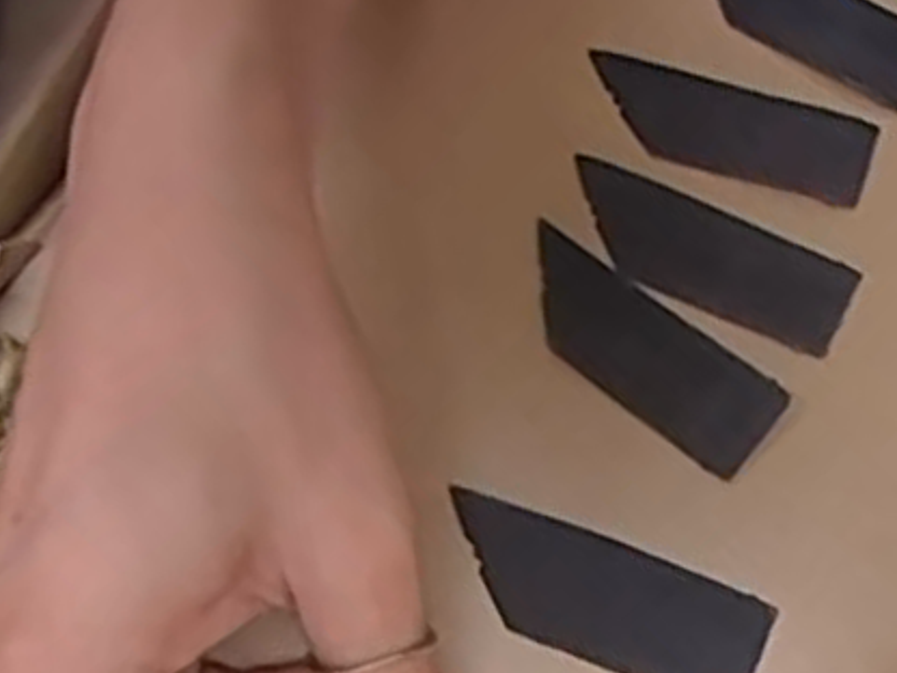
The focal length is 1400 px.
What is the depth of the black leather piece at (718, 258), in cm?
29.5
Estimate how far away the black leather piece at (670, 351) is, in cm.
28.6
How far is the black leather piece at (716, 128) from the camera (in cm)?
30.8
